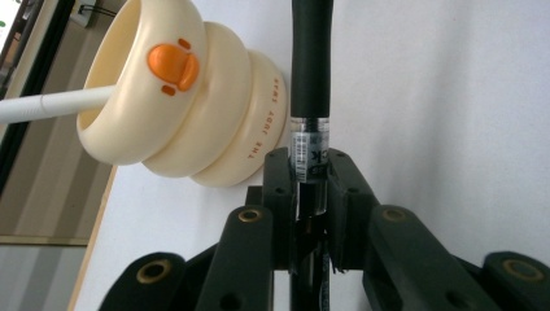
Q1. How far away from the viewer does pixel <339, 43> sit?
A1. 17.8 cm

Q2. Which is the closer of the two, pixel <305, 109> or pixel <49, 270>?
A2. Pixel <305, 109>

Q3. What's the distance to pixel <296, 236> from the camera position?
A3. 8.4 cm

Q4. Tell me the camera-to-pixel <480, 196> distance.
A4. 10.8 cm

